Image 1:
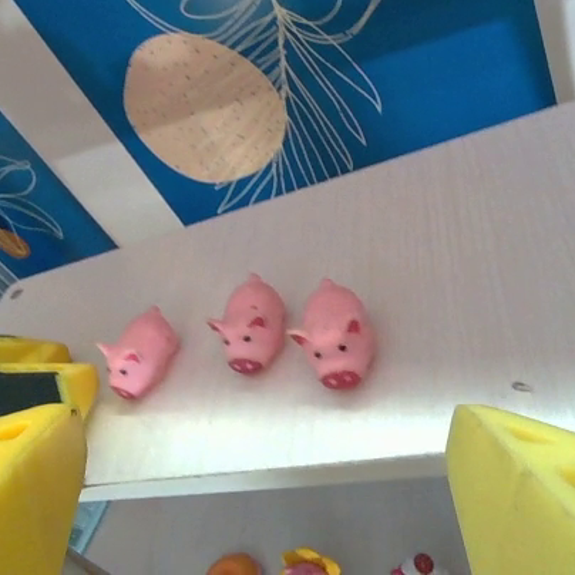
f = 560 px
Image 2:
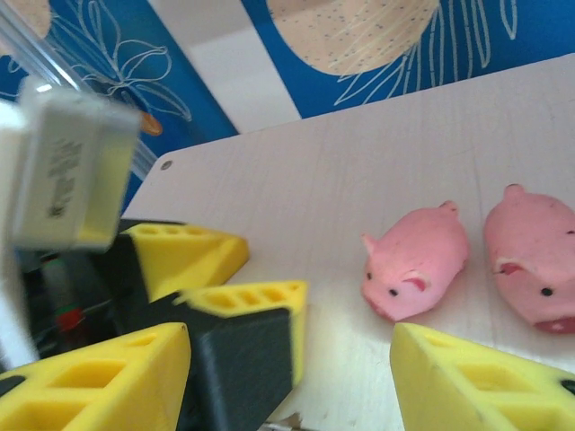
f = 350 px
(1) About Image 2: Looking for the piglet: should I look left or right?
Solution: right
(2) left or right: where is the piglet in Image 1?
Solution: left
